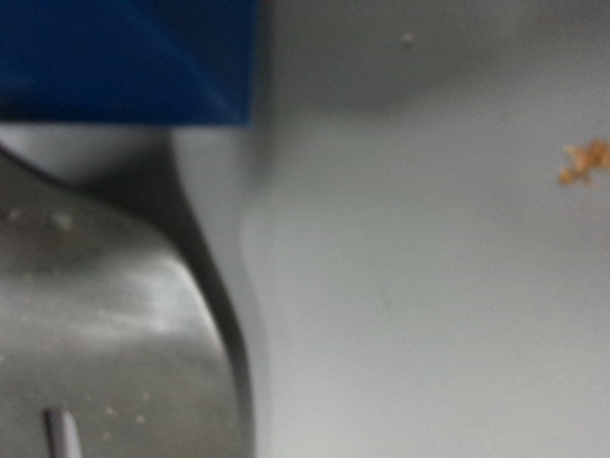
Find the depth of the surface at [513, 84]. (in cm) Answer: 5.4 cm
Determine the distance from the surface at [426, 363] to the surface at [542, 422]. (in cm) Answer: 1.4 cm
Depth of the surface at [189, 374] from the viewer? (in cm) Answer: 7.2 cm
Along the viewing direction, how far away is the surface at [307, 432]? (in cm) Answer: 6.5 cm
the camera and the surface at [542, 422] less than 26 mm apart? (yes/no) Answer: no
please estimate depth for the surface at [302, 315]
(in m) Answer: 0.062 m
